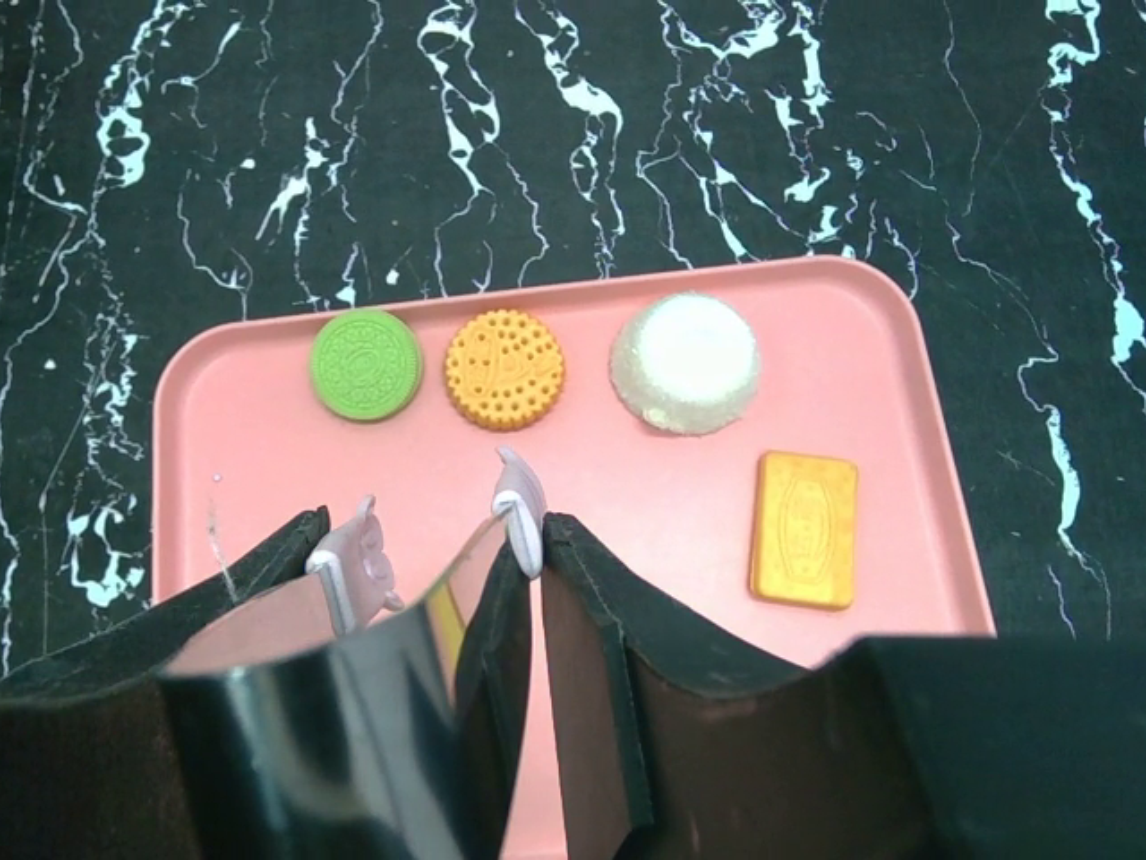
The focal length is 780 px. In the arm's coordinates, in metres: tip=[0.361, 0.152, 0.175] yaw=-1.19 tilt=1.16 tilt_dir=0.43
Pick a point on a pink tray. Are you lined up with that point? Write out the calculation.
Pink tray: pixel (876, 538)
Spot straight below the gripper: (493, 595)
Offset right in the picture ~ 0.146 m
Offset up in the picture ~ 0.018 m
Picture right, in the arm's axes = (cos(yaw), sin(yaw)) = (cos(-1.19), sin(-1.19)) = (0.372, -0.928)
Picture up, in the arm's axes = (-sin(yaw), cos(yaw)) = (0.928, 0.372)
Move = offset right * picture right + offset up * picture up = 0.146 * (0.372, -0.928) + 0.018 * (0.928, 0.372) = (0.071, -0.129) m
New position = tip + move = (0.361, 0.152) + (0.071, -0.129) = (0.432, 0.023) m
Length of the move = sqrt(0.071**2 + (-0.129)**2) = 0.147 m
Lined up (within 0.02 m)? 0.147 >= 0.02, so no
